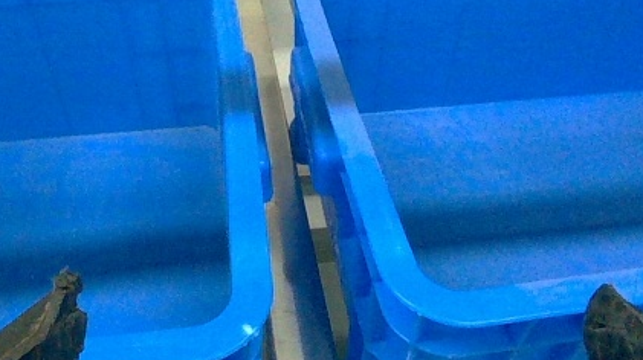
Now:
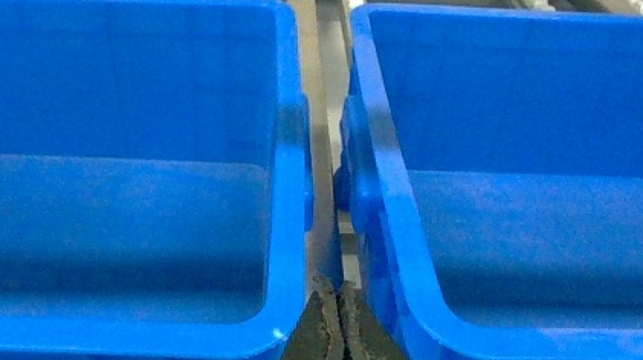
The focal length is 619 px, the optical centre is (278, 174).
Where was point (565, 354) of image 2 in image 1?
[548, 309]
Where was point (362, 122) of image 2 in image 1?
[312, 79]
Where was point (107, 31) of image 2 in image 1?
[26, 3]
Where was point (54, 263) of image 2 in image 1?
[7, 258]
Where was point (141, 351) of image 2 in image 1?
out of view
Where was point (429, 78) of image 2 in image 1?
[377, 17]
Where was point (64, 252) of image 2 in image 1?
[17, 245]
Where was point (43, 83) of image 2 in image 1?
out of view
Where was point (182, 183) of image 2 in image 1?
[132, 156]
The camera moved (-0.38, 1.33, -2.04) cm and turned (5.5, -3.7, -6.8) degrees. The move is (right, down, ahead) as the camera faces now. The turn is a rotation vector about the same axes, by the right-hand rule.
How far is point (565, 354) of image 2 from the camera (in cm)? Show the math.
In image 1: (548, 309)
Lens distortion: small
Without the rotation = (548, 309) rotated by (-5.5, 3.7, 6.8) degrees = (583, 414)
Parallax in y = 414 - 354 = 60 px
Pixels from centre = 414 - 174 = 240 px
Depth = (focal length * move down - pixels from centre * move ahead) / parallax = (619 * 1.33 - 240 * (-2.04)) / 60 = (823.27 - (-489.6)) / 60 = 1312.87 / 60 = 21.9 cm
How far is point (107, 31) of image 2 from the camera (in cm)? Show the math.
In image 1: (26, 3)
Lens distortion: small
Without the rotation = (26, 3) rotated by (-5.5, 3.7, 6.8) degrees = (94, 44)
Parallax in x = 94 - 107 = -13 px
Pixels from centre = 94 - 278 = -184 px
Depth = (focal length * move right - pixels from centre * move ahead) / parallax = (619 * (-0.38) - (-184) * (-2.04)) / (-13) = (-235.22 - 375.36) / (-13) = -610.58 / (-13) = 47.0 cm
